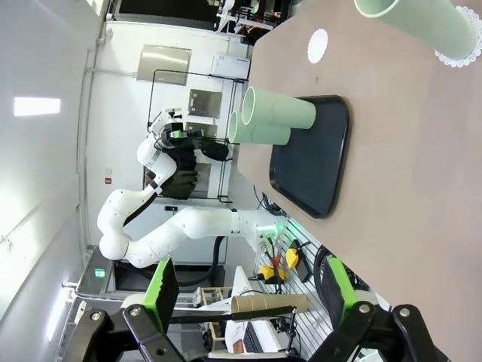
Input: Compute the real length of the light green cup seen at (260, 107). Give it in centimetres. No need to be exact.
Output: 17 cm
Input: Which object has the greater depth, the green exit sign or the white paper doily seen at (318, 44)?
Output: the green exit sign
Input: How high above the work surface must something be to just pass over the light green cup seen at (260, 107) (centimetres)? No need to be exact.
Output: 16 cm
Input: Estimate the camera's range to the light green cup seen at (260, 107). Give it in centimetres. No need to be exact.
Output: 56 cm
